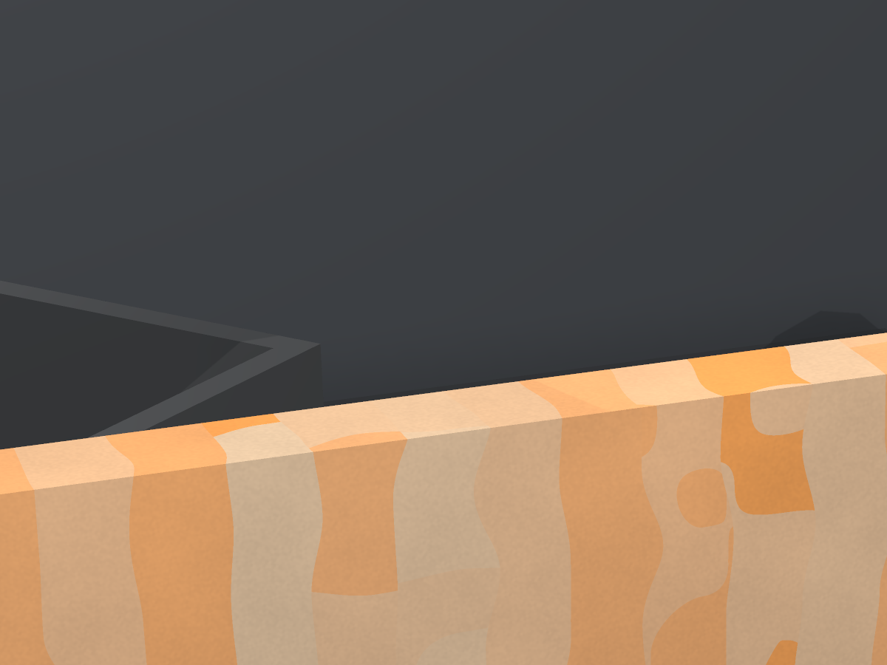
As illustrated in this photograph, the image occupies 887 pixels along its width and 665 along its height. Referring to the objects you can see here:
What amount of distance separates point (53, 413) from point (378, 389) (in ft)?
1.723

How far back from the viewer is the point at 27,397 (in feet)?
3.876

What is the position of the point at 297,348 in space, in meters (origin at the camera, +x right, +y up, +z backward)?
(-0.053, -0.006, -1.100)

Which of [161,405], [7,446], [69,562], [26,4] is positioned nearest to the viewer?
[69,562]

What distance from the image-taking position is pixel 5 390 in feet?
3.896

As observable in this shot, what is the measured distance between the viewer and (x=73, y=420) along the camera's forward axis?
1171 millimetres

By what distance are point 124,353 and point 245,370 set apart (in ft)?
0.271

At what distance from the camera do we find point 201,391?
106.1 centimetres

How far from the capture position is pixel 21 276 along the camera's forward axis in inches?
63.39

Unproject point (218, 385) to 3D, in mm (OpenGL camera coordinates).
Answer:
(-79, -19, -1066)

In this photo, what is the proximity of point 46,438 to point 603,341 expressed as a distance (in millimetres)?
590

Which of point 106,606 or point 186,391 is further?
point 186,391

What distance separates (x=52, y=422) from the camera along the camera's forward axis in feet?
3.864

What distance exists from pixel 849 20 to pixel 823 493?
3.939 feet

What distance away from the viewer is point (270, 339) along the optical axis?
1111 mm

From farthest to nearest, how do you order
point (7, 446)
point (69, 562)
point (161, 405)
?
point (7, 446), point (161, 405), point (69, 562)

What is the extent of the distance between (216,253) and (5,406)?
17.92 inches

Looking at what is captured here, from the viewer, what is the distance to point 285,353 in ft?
3.593

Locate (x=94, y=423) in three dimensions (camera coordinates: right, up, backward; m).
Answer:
(-0.134, -0.035, -1.165)

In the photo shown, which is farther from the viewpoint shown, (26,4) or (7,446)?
(26,4)

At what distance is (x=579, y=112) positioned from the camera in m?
1.670

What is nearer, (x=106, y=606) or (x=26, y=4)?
(x=106, y=606)

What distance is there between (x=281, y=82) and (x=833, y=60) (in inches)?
12.54
